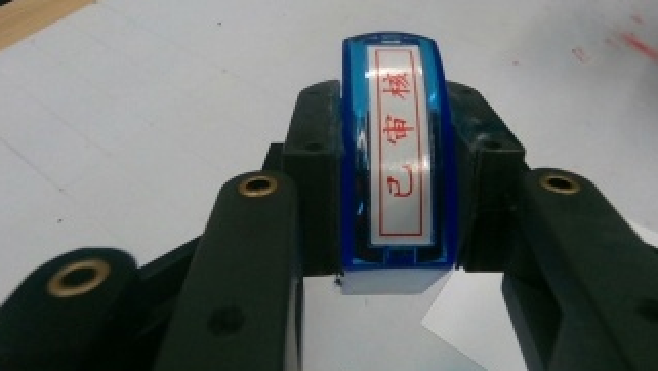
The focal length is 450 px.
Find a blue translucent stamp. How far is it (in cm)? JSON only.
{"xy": [396, 130], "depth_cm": 9.3}
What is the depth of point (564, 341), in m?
0.062
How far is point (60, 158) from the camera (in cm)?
25.6
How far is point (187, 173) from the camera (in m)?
0.247
